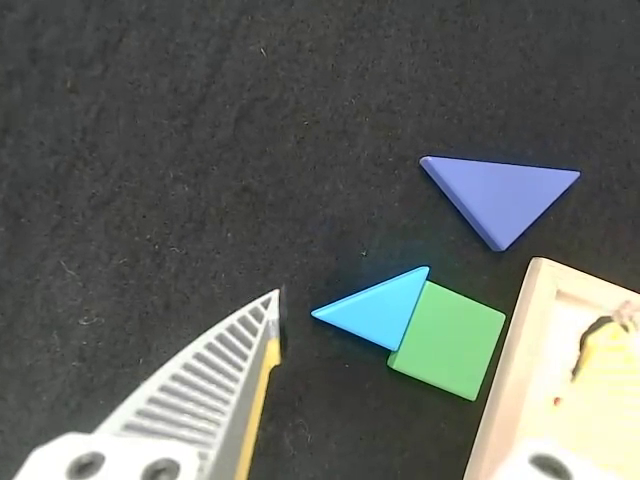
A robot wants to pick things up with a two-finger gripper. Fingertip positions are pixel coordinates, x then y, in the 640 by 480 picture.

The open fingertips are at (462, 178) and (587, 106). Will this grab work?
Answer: No

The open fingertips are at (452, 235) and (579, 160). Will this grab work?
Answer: Yes

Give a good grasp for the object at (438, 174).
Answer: [[496, 137], [499, 277]]

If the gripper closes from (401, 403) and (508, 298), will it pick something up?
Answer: Yes

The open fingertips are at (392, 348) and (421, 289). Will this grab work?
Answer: No

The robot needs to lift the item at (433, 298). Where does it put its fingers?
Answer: [[371, 391], [443, 249]]

